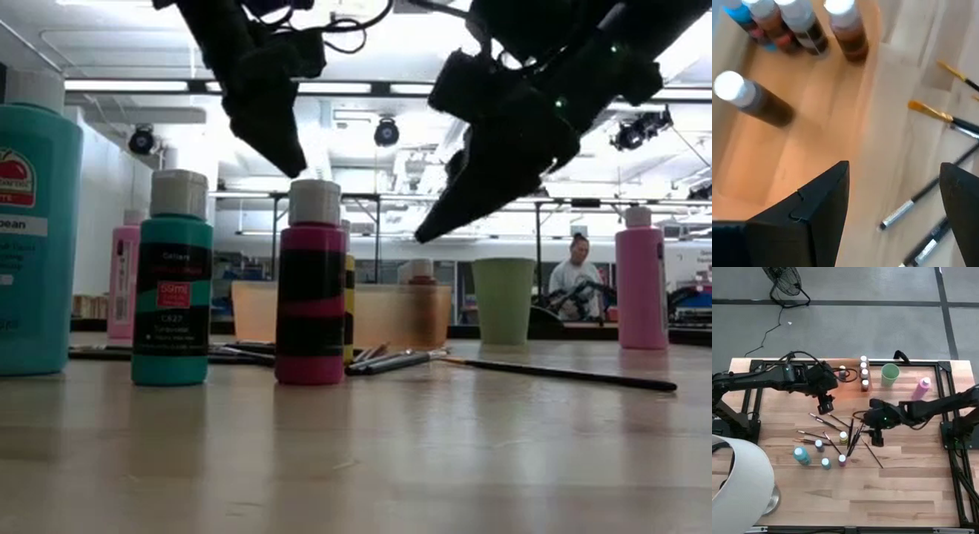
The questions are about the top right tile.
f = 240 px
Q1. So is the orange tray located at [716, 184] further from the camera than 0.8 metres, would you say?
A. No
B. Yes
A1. A

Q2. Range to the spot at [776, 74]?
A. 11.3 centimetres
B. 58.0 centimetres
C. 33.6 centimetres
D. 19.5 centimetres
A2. C

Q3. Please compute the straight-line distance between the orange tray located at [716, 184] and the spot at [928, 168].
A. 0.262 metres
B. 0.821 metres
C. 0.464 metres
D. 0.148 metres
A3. A

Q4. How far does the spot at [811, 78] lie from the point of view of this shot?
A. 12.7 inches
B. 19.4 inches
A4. A

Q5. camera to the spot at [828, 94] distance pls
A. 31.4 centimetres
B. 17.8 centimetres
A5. A

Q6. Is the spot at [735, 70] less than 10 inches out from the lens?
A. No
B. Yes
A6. A

